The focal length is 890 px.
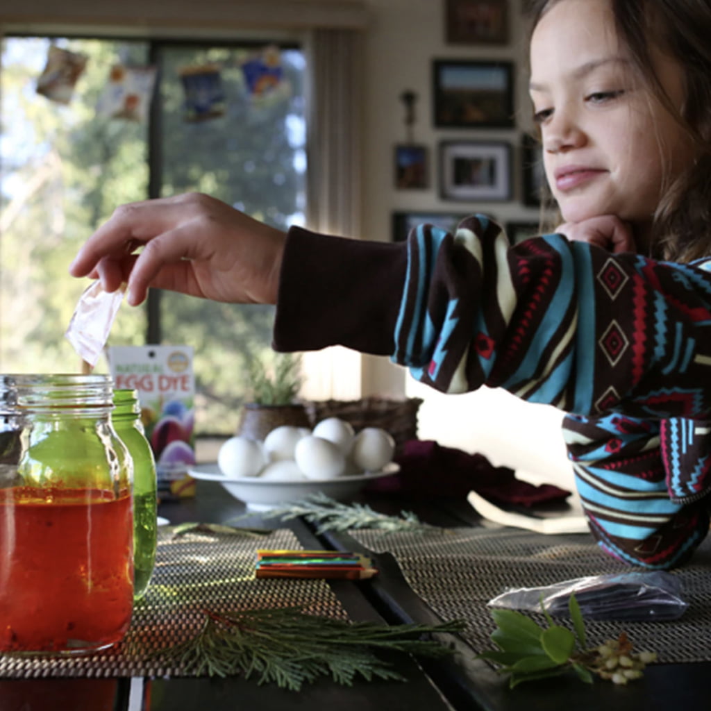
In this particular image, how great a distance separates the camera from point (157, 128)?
14.7 feet

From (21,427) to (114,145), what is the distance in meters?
4.22

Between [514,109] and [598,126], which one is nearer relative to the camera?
[598,126]

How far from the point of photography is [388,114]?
15.0 feet

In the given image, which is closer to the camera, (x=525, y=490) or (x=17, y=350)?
(x=525, y=490)

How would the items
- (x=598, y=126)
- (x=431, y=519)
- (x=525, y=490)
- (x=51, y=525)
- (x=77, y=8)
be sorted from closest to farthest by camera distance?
(x=51, y=525) → (x=598, y=126) → (x=431, y=519) → (x=525, y=490) → (x=77, y=8)

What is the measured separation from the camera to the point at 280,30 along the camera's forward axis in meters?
4.45

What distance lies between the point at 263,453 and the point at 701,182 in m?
0.59

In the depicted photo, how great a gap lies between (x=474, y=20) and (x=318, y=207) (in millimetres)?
1285

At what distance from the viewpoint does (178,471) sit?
1173 millimetres

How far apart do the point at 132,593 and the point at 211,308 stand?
158 inches

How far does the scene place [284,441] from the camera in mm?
1150

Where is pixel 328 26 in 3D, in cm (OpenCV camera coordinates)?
(-13, -161, 438)

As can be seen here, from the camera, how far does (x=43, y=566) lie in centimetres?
47

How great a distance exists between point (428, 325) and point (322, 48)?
4.21 metres

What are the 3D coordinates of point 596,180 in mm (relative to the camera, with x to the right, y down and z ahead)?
(234, -171, 871)

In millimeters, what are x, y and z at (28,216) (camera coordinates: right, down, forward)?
(-1607, -683, 4391)

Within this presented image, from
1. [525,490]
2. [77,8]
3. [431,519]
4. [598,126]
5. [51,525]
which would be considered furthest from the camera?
[77,8]

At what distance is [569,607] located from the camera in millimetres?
527

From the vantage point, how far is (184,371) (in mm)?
1148

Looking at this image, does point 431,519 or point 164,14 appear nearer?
point 431,519

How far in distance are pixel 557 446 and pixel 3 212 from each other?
347 cm

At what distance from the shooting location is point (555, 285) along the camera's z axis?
1.68 feet
